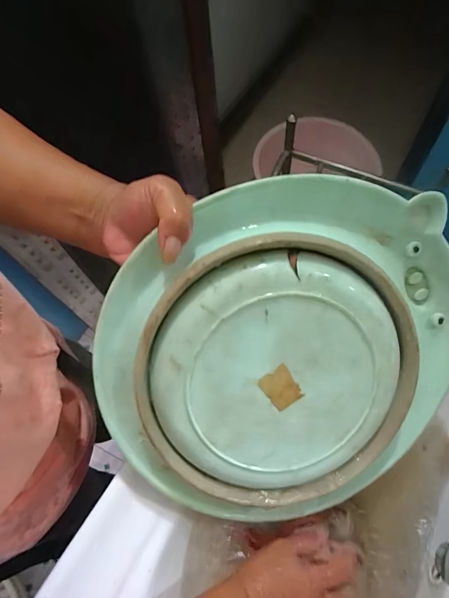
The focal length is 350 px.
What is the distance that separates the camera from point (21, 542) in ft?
1.170

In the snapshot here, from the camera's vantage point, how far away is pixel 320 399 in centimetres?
29.6

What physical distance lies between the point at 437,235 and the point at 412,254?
2.5 centimetres

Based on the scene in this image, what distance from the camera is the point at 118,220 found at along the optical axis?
294 millimetres

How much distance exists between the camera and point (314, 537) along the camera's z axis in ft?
1.071

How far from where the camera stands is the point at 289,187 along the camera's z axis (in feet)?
0.925

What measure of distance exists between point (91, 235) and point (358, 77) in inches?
49.33

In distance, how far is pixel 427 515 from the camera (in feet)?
1.183

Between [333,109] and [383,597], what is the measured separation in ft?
4.809

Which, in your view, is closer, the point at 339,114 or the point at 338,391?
the point at 338,391

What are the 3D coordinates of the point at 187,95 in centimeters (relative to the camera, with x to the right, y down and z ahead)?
(-9.4, -58.7, 116.8)

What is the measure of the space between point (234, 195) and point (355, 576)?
38.1cm

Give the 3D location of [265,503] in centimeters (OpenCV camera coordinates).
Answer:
(4.0, 20.0, 30.7)

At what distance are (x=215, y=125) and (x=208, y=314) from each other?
4.169ft

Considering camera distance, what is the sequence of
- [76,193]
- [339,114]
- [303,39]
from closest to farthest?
1. [76,193]
2. [303,39]
3. [339,114]

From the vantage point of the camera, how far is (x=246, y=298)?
10.67 inches

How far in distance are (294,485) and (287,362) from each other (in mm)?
135

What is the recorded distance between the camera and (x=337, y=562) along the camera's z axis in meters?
0.301

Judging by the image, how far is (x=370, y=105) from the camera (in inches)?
51.18

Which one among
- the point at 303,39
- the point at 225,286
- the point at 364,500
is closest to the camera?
the point at 225,286

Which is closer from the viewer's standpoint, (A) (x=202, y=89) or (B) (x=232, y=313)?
(B) (x=232, y=313)

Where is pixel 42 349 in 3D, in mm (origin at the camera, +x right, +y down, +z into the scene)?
(-147, 46, 304)
